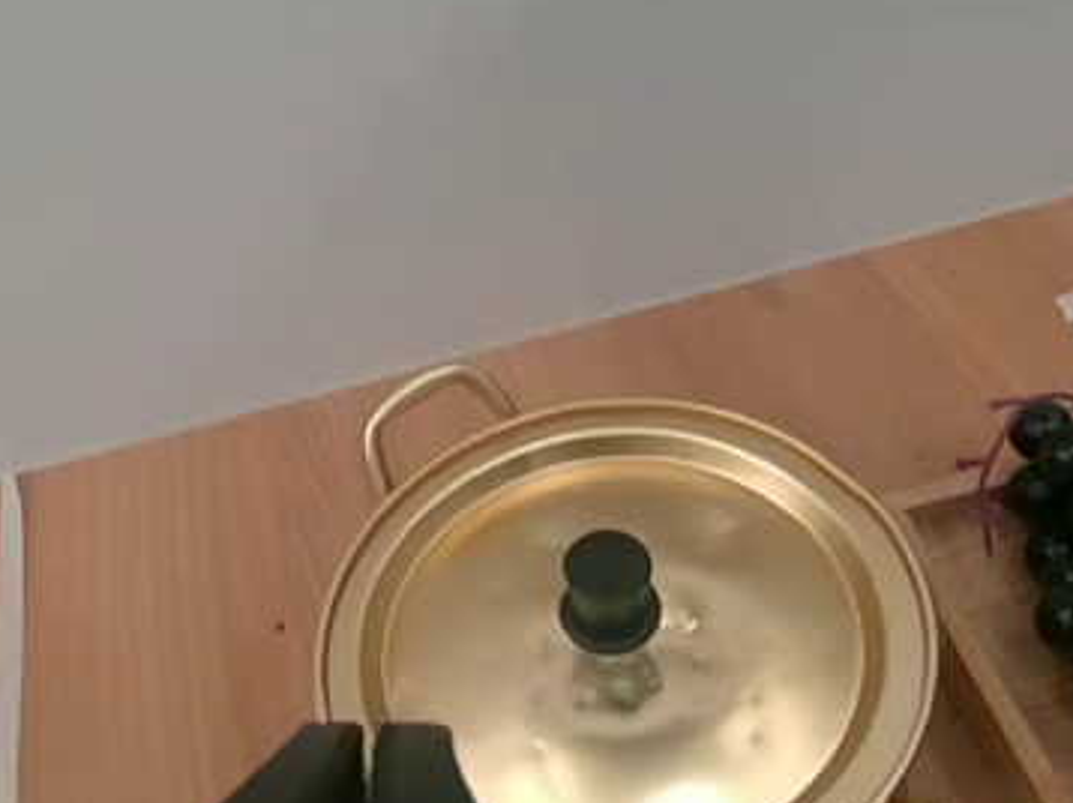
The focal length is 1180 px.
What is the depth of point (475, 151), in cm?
44.0
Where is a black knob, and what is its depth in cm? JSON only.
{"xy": [612, 606], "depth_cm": 30.4}
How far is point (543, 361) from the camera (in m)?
0.51
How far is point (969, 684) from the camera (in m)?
0.36
